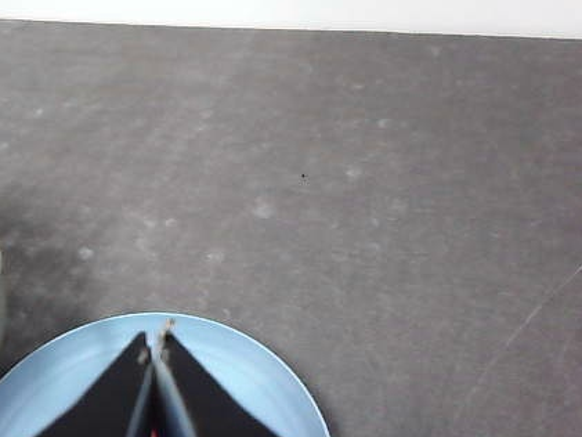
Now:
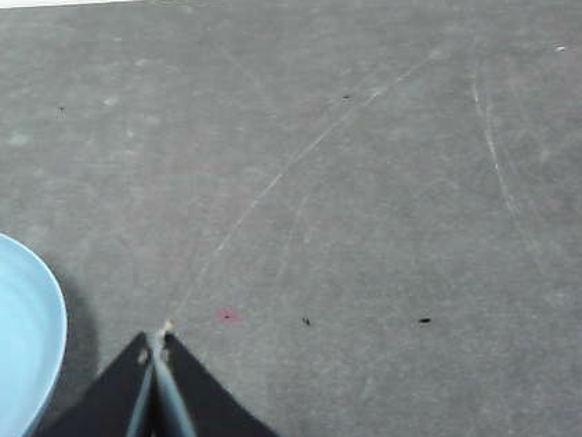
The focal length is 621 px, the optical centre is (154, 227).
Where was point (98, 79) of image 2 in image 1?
[339, 141]
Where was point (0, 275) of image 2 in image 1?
[264, 386]
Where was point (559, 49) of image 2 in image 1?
out of view
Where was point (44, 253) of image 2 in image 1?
[297, 361]
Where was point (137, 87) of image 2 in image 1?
[381, 159]
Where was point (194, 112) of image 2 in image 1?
[443, 203]
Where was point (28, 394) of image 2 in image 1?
out of view
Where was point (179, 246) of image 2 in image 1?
[429, 380]
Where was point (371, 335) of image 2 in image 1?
out of view
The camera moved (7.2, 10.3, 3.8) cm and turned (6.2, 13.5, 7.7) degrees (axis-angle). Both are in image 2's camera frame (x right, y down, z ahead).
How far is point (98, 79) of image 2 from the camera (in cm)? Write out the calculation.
Same point in image 1: (339, 141)
Lens distortion: small
Without the rotation = (339, 141) rotated by (-6.2, -13.5, -7.7) degrees = (179, 198)
Disparity in y = 198 - 79 = 119 px
Pixels from centre = 198 - 227 = -29 px
Depth = (focal length · move down - pixels from centre · move ahead) / disparity = (621 · 10.3 - (-29) · 3.8) / 119 = (6396.3 - (-110.2)) / 119 = 6506.5 / 119 = 54.7 cm
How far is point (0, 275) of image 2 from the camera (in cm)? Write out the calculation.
Same point in image 1: (264, 386)
Lens distortion: small
Without the rotation = (264, 386) rotated by (-6.2, -13.5, -7.7) degrees = (143, 450)
Disparity in y = 450 - 275 = 175 px
Pixels from centre = 450 - 227 = 223 px
Depth = (focal length · move down - pixels from centre · move ahead) / disparity = (621 · 10.3 - 223 · 3.8) / 175 = (6396.3 - 847.4) / 175 = 5548.9 / 175 = 31.7 cm
